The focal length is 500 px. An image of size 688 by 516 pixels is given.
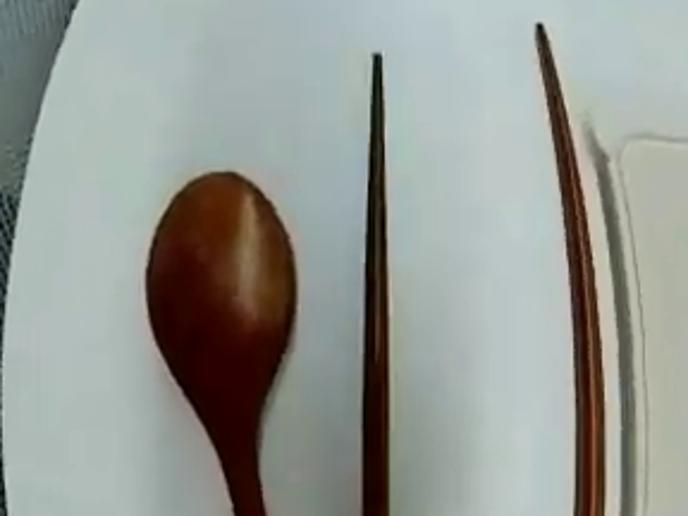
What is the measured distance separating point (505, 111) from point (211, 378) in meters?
0.111

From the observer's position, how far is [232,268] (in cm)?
12.1

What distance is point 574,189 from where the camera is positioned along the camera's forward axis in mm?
133

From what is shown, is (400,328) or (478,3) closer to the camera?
(400,328)

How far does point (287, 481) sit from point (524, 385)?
0.214ft

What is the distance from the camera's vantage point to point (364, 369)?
0.123m

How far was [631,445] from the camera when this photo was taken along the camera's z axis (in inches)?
4.44

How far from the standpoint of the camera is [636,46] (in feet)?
0.483

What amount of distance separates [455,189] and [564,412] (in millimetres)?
66

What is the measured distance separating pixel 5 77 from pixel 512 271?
206 millimetres

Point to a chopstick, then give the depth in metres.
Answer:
[376,378], 0.122 metres

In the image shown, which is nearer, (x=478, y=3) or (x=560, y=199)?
(x=560, y=199)

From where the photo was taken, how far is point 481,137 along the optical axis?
13.9cm

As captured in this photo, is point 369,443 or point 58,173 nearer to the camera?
point 369,443

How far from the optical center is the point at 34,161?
150mm

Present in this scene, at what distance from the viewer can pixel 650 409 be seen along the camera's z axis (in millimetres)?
115

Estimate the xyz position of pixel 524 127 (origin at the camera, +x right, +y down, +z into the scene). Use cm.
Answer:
(5.2, -4.0, 14.0)

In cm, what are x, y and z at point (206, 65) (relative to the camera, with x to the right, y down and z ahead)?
(-4.4, -6.4, 15.3)
